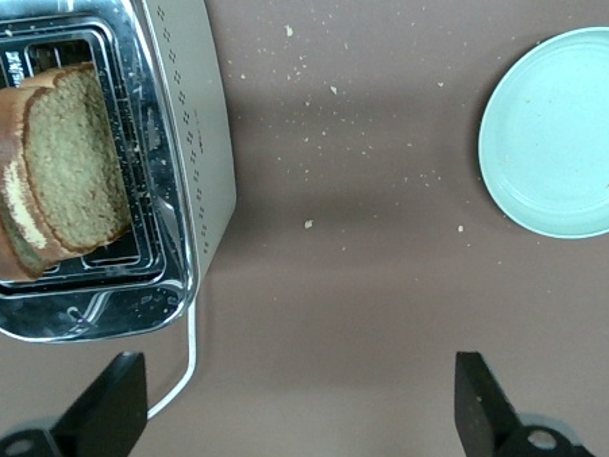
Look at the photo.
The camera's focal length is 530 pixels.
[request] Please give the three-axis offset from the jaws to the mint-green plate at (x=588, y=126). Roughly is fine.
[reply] 25 centimetres to the right, 7 centimetres up, 34 centimetres forward
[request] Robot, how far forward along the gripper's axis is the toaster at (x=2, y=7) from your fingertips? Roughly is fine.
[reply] 13 centimetres
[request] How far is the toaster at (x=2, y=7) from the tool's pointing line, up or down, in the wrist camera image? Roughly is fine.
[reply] 14 centimetres up
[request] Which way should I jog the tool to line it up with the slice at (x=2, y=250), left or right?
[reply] left
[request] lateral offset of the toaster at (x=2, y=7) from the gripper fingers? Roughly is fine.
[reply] 17 centimetres to the left
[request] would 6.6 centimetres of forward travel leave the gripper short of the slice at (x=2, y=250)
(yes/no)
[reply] yes
